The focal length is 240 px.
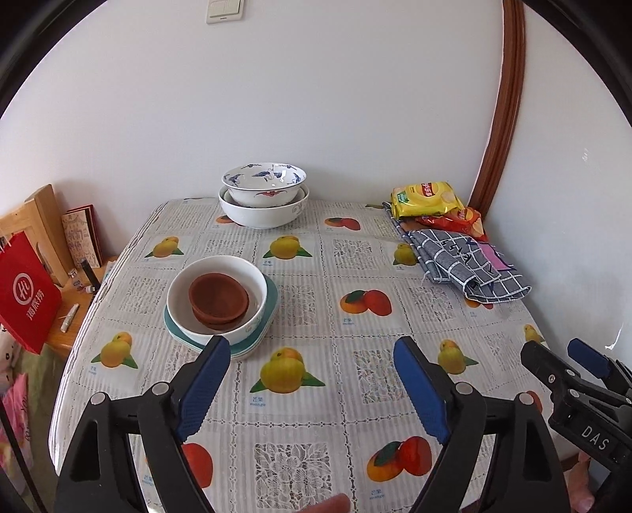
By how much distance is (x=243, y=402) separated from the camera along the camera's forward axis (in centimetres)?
24.0

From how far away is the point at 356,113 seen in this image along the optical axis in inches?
19.59

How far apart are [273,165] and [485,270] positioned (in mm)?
543

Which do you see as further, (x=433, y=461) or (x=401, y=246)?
(x=401, y=246)

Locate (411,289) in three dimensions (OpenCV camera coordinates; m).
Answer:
(0.176, 0.026, 0.406)

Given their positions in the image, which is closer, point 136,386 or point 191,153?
point 136,386

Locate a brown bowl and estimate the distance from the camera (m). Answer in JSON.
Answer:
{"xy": [219, 300], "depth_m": 0.277}

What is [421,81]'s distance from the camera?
432 millimetres

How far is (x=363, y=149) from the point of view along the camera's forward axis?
56.2cm

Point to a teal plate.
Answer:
(272, 306)

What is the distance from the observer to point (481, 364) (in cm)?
29.5

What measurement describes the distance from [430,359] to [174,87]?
0.769 metres

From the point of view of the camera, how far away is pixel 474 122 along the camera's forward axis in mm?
500

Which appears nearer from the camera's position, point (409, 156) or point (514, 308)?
point (514, 308)

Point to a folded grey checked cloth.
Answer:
(467, 262)

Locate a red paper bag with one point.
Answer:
(26,291)

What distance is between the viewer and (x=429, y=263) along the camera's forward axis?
0.426 meters

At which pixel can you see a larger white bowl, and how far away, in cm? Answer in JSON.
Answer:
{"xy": [263, 215], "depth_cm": 43.5}

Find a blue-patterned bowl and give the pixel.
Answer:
[263, 184]

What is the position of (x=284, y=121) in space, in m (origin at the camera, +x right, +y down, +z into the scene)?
(-0.066, -0.369, 0.497)

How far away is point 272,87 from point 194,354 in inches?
22.24

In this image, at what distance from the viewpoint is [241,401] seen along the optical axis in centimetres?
24.0

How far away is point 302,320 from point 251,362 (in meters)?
0.094
